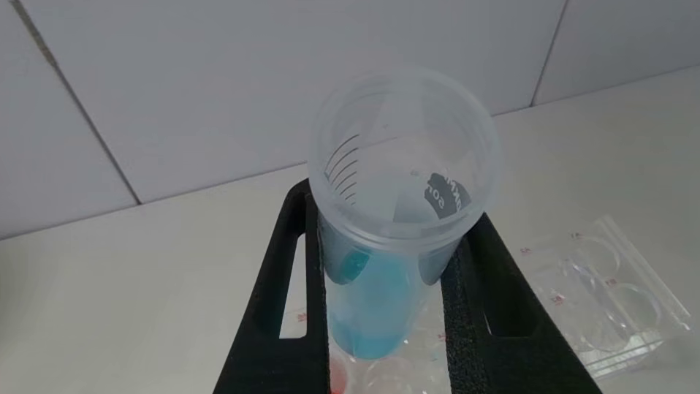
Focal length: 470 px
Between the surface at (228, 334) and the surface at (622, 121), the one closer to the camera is the surface at (228, 334).
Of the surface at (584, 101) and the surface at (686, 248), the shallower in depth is the surface at (686, 248).
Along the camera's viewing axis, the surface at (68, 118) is 34 cm out.
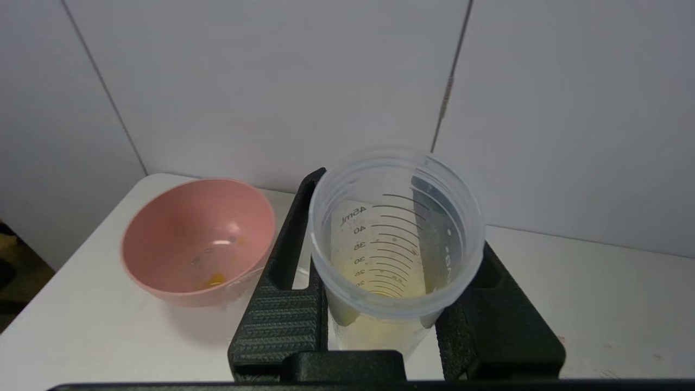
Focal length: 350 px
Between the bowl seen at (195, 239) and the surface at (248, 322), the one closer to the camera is the surface at (248, 322).
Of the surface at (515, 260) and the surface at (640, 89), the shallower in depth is the surface at (640, 89).
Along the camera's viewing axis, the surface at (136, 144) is 49 cm out.
